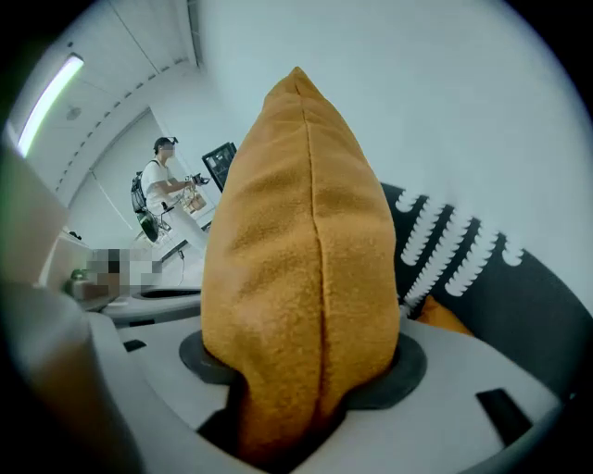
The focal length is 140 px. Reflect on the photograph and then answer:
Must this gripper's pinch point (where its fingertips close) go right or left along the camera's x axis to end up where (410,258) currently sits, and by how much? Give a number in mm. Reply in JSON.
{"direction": "right", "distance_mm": 297}

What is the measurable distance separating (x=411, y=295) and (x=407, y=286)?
0.033m

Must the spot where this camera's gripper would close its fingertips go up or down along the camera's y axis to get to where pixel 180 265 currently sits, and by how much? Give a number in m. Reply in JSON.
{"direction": "down", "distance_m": 0.414}

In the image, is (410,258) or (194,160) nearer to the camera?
(410,258)

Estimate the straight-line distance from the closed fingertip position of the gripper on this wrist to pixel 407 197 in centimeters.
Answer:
37.1

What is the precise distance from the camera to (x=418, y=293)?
12.01 inches

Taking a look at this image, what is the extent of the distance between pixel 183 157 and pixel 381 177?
9.525 feet

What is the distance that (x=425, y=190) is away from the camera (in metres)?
0.273

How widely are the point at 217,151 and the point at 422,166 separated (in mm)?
1729

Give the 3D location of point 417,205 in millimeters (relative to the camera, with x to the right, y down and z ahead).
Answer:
(282, -79, 271)

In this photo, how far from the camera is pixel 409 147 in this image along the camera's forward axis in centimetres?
25.5

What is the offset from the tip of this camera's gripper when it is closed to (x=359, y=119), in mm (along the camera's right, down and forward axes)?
(184, -405, 215)

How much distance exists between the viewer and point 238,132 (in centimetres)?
165.4

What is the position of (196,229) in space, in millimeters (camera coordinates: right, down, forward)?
(-1457, -142, 1744)

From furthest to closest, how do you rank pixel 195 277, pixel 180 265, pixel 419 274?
pixel 180 265 > pixel 195 277 > pixel 419 274

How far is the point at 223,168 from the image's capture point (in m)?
1.384

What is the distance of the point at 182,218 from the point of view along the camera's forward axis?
1496 millimetres

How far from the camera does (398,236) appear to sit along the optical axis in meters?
0.324

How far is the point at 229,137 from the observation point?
189.8 centimetres

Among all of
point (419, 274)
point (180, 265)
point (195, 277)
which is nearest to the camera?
point (419, 274)

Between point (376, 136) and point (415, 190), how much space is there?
0.602ft

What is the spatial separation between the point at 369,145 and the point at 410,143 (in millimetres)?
132

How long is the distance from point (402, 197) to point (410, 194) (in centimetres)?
2.1

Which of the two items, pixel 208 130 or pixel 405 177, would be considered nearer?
pixel 405 177

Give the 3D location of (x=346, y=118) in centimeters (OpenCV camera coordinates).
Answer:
(15.2, -38.2, 35.2)

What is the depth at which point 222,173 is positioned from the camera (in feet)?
4.647

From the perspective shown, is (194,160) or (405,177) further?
(194,160)
